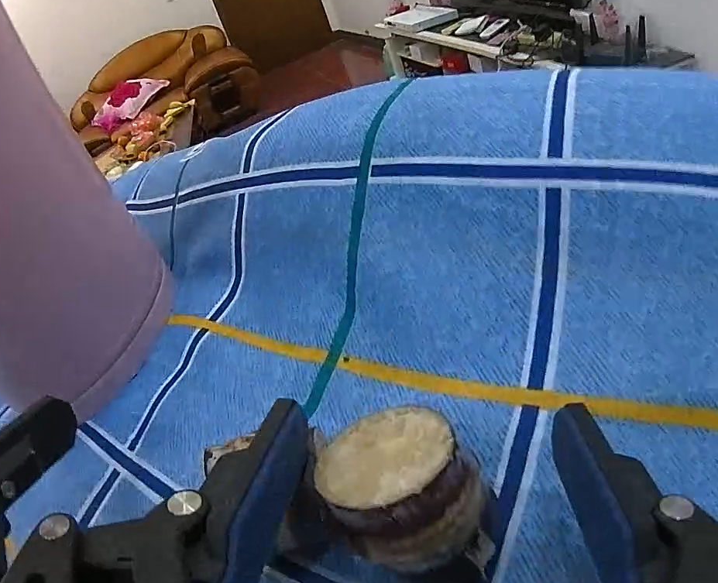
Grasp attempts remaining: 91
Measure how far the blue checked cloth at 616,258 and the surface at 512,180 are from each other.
That's roughly 4.7 cm.
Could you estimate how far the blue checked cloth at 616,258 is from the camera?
Close to 14.2 cm.
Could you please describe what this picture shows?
A gripper is positioned over a cut, brown-skinned piece with a pale top on a blue checked cloth, beside a large mauve object, with a sofa and a cluttered white stand in the room behind.
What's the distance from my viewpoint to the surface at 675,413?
Roughly 11.8 cm from the viewpoint.
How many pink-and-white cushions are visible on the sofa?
There is one pink-and-white cushion visible on the sofa.
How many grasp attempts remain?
There are 91 grasp attempts remaining.
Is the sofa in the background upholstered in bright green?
No, it is brown.
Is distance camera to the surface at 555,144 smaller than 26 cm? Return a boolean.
True
